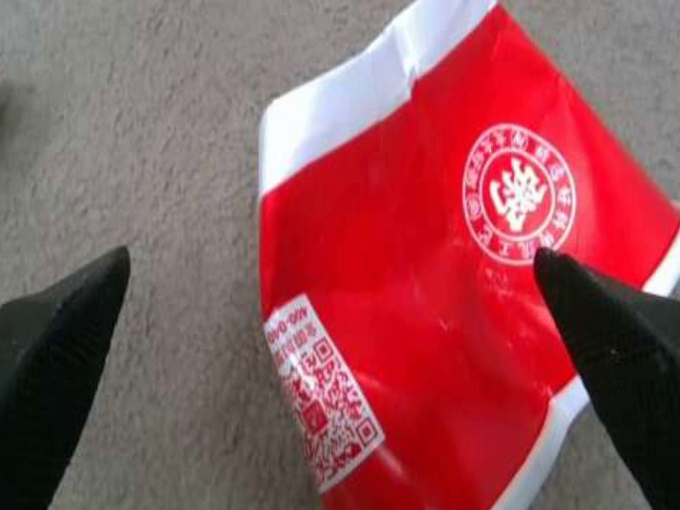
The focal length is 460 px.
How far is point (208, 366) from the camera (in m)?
0.18
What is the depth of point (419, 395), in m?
0.14
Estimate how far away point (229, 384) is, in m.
0.17
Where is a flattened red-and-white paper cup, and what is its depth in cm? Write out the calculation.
Position in the image: (443, 261)
Endpoints: (294, 409), (603, 123)
Apparent size = √((603 - 294)² + (409 - 123)²) = 421 px
True size ≈ 13.3 cm
Depth = focal length · true size / apparent size = 460 · 13.3 / 421 = 14.5 cm
